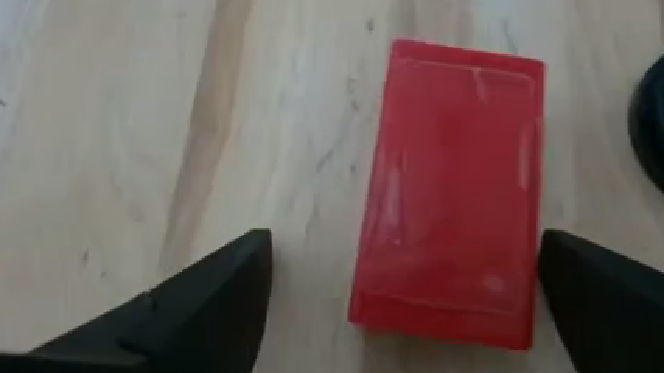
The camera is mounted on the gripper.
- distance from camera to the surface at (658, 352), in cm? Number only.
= 7.0
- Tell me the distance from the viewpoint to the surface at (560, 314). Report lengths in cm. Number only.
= 9.7
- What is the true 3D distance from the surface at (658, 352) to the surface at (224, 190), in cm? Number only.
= 8.6
